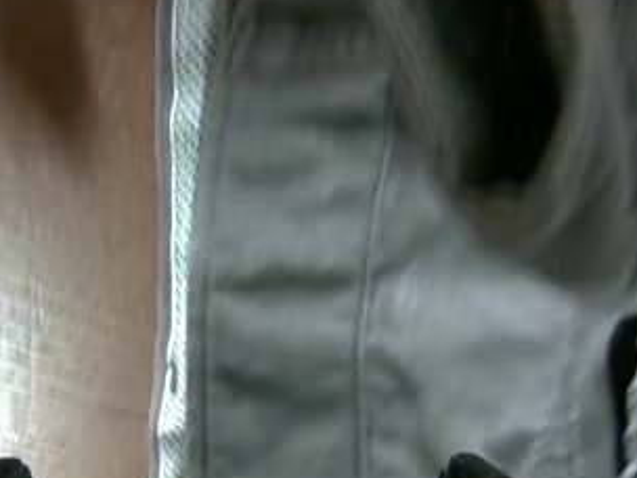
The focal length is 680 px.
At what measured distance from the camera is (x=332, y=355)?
0.172 metres

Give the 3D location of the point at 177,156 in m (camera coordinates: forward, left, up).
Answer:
(0.136, 0.029, 0.017)

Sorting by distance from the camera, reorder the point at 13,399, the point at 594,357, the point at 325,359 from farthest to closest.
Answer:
the point at 594,357
the point at 325,359
the point at 13,399

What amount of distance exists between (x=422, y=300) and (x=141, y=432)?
7.7 centimetres

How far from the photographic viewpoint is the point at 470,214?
169 millimetres

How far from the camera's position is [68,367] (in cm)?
14.5

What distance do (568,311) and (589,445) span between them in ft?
0.184

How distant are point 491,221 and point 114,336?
93 mm

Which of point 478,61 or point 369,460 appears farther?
point 369,460

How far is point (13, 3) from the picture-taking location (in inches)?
4.48

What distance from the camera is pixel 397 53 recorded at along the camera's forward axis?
14.5cm

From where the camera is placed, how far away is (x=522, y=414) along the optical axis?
208 millimetres

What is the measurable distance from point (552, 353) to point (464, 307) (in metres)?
0.039

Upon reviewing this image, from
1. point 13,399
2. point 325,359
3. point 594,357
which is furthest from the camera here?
point 594,357

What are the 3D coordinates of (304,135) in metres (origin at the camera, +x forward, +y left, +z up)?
(0.146, 0.003, 0.022)

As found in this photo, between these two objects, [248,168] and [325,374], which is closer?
[248,168]

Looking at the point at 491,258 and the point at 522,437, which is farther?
the point at 522,437

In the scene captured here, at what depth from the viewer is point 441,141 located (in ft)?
0.512

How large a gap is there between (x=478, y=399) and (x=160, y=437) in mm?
91

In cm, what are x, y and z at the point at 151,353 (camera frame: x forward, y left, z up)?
(15.2, 3.8, -2.6)

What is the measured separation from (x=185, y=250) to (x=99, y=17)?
5.1cm

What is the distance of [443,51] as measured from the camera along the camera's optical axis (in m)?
0.149

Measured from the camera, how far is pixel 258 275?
15.6 cm
